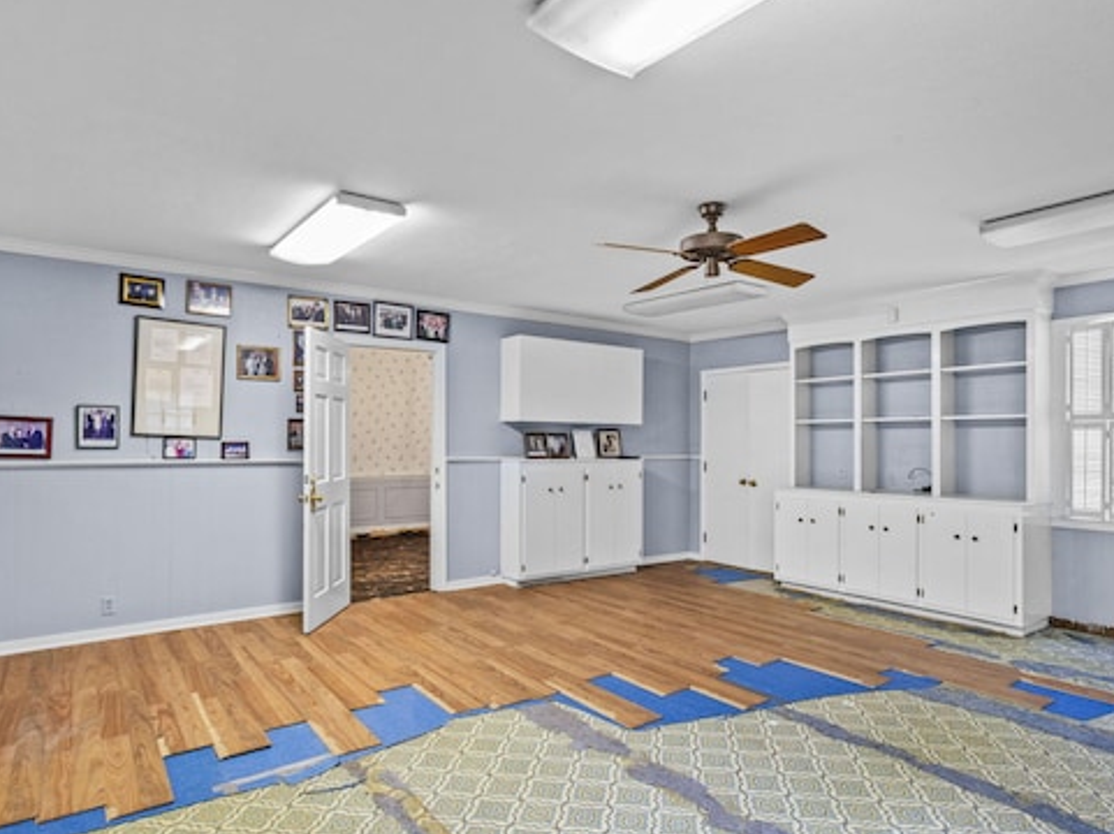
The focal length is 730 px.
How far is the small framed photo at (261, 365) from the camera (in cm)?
510.2
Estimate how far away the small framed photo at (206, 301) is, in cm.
489.8
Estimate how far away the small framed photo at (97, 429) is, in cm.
453.7
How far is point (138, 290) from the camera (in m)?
4.680
